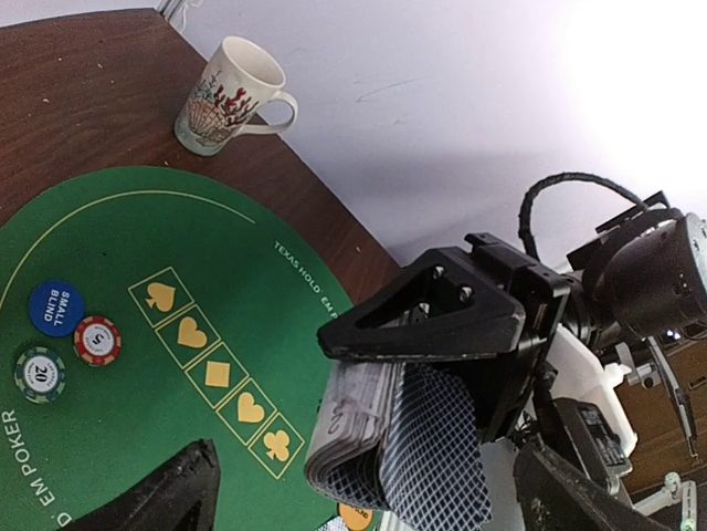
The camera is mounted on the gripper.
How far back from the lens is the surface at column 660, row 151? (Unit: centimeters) 49.7
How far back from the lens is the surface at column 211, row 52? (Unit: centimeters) 58.4
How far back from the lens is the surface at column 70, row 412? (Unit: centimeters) 20.4
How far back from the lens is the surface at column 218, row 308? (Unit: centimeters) 35.7
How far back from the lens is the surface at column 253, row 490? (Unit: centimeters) 28.7
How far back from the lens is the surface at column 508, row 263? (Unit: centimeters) 15.8
